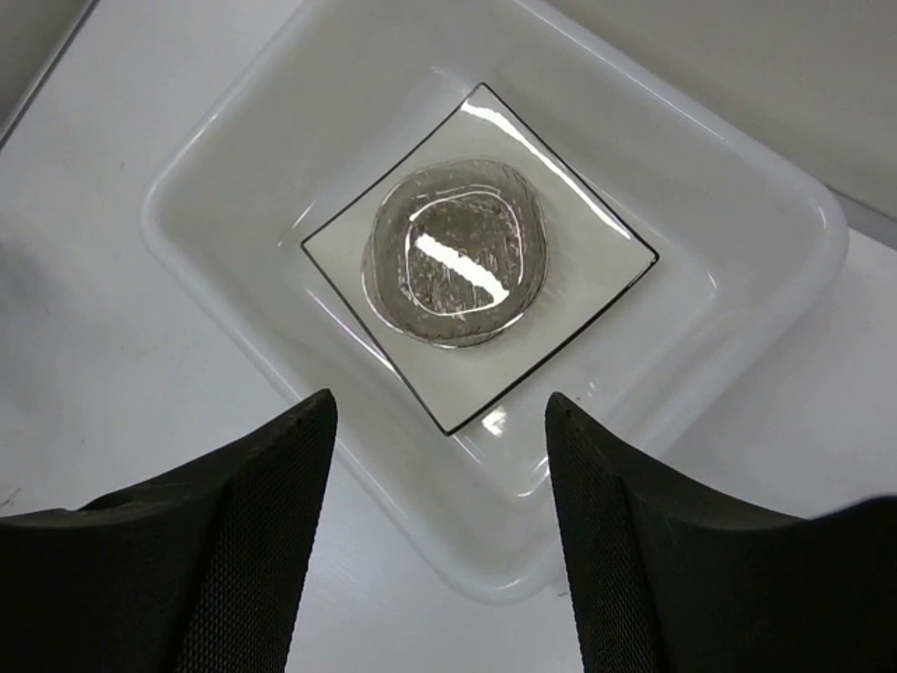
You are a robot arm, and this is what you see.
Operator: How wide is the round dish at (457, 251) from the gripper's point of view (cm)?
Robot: 15.3 cm
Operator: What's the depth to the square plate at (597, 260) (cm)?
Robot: 43.5 cm
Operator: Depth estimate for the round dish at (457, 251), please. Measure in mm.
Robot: 453 mm
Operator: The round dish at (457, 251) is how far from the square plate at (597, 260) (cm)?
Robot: 11.3 cm
